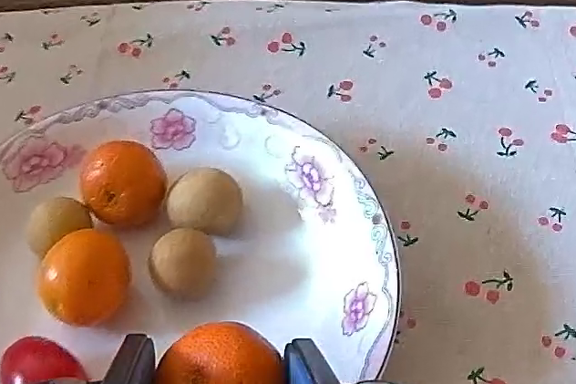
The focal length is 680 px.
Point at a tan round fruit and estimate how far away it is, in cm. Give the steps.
Pixel: (206, 201)
Endpoints: (168, 192), (243, 207)
Apparent span = √((243 − 168)² + (207 − 192)²) = 76 px
True span ≈ 2.9 cm
Distance = focal length × true span ÷ apparent span = 680 × 2.9 ÷ 76 = 25.9 cm
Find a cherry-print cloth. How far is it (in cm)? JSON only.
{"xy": [575, 181], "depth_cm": 26.0}
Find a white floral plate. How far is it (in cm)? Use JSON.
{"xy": [307, 263], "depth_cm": 24.8}
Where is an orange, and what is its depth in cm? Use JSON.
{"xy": [221, 382], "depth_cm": 12.6}
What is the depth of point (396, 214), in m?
0.27
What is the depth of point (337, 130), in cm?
30.4
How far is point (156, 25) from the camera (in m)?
0.37
